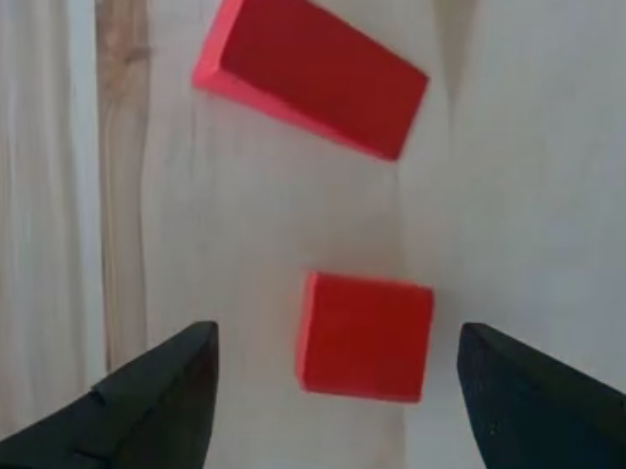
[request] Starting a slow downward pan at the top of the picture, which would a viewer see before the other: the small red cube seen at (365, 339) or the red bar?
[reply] The red bar.
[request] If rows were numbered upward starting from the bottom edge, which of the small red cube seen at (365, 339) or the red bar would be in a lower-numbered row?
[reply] The small red cube.
